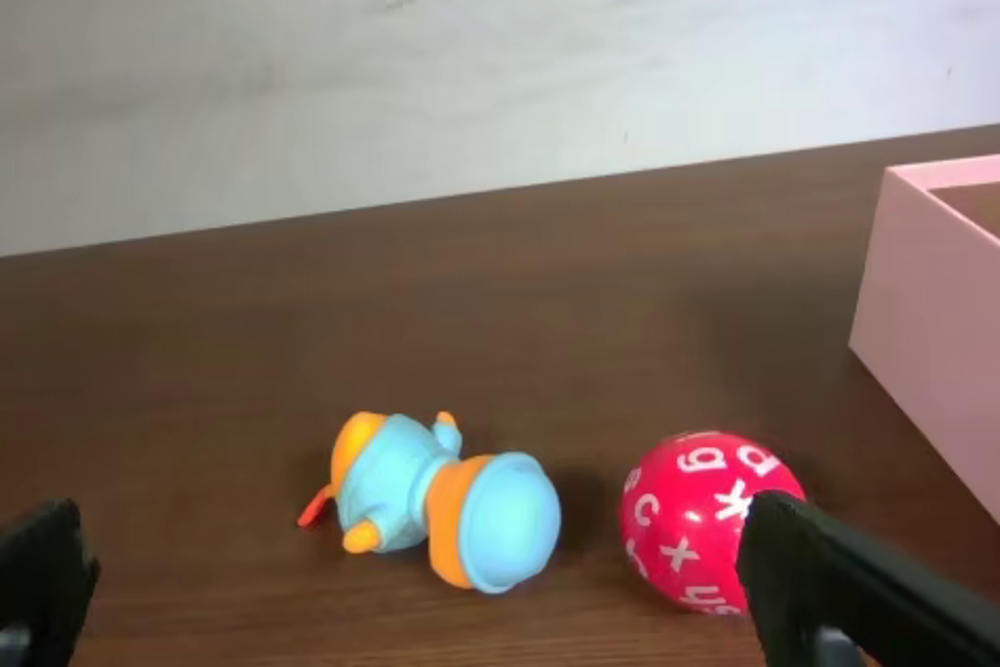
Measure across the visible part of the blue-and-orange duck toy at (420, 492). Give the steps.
Real size: about 10.2 cm
Edge pixels: (333, 451), (548, 553)
Apparent size = sqrt((548 - 333)^2 + (553 - 451)^2) = 238 px
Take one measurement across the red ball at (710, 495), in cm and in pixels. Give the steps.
Real size: about 6.1 cm
Edge pixels: (662, 592), (740, 437)
Apparent size = sqrt((740 - 662)^2 + (592 - 437)^2) = 174 px
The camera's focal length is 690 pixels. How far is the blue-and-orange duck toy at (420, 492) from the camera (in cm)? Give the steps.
Depth = focal length * real size / apparent size = 690 * 10.2 / 238 = 29.6 cm
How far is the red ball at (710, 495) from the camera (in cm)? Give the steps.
Depth = focal length * real size / apparent size = 690 * 6.1 / 174 = 24.2 cm
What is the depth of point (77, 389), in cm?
44.3
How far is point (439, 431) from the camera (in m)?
0.307
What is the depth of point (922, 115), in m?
0.578
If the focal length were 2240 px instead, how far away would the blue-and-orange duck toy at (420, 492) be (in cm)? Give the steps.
Depth = focal length * real size / apparent size = 2240 * 10.2 / 238 = 96.0 cm
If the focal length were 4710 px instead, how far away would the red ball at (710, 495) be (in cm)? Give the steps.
Depth = focal length * real size / apparent size = 4710 * 6.1 / 174 = 165.1 cm
